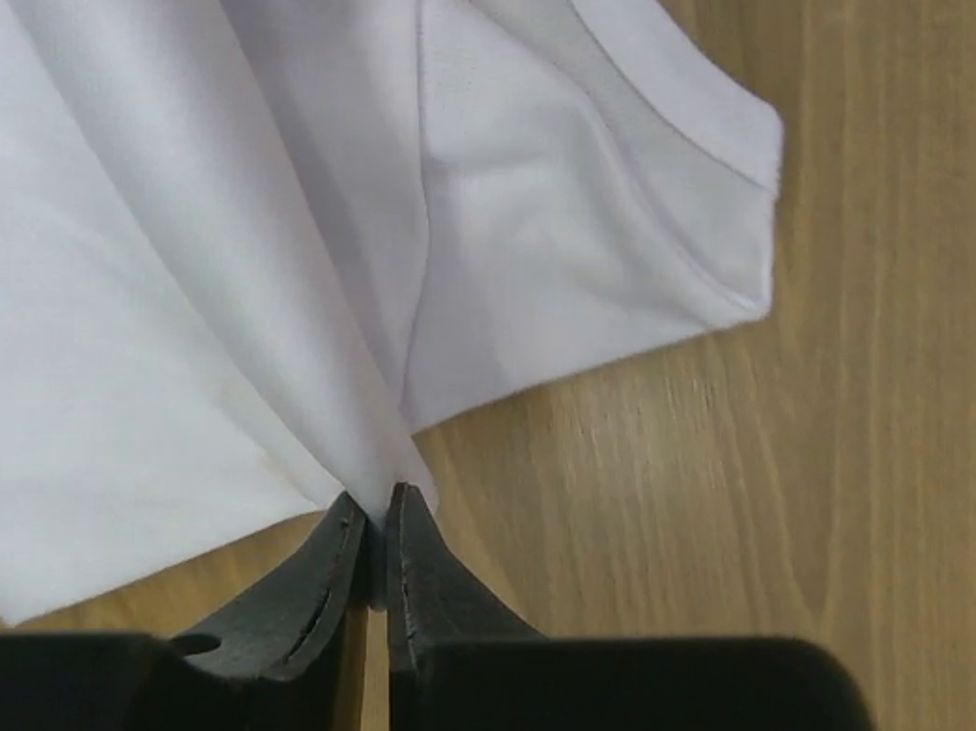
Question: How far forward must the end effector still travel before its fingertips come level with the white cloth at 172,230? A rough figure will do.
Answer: Looks like 5 centimetres.

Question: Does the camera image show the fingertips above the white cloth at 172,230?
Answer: No.

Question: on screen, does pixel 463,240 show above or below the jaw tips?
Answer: Pixel 463,240 appears above the jaw tips in the photo.

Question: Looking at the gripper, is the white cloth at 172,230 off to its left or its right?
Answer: Left, judging by the image.

